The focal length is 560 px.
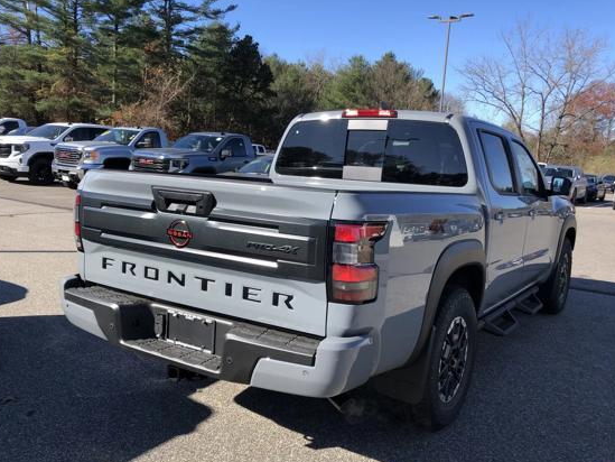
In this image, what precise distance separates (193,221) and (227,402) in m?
1.42

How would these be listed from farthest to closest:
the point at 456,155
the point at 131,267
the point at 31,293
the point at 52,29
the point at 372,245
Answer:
the point at 52,29, the point at 31,293, the point at 456,155, the point at 131,267, the point at 372,245

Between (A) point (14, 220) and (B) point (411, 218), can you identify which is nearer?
(B) point (411, 218)

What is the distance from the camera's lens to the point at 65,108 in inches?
1530

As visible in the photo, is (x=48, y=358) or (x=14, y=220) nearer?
(x=48, y=358)

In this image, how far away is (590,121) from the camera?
45.0 m

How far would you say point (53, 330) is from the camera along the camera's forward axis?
485cm

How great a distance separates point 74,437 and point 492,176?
127 inches

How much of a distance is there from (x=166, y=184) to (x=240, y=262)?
2.14 feet

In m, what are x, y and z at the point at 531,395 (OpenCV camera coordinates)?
(1.63, 1.19, 4.00)

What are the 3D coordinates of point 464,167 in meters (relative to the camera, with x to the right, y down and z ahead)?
(1.10, -0.44, 3.90)

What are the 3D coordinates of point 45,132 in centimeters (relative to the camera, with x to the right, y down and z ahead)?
(-861, -322, 1878)

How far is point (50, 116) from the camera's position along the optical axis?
1588 inches

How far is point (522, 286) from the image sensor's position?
200 inches

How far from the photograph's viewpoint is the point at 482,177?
389 centimetres

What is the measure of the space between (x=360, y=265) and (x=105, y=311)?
1.53 meters

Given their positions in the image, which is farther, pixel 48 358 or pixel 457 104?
pixel 457 104

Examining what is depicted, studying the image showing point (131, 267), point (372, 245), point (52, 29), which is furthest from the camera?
point (52, 29)

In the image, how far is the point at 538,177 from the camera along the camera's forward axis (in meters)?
5.32

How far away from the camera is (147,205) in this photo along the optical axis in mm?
3090

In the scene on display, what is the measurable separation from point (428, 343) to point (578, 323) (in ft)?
12.1

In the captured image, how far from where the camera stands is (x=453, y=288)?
3417 millimetres

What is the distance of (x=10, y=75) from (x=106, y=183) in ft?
147
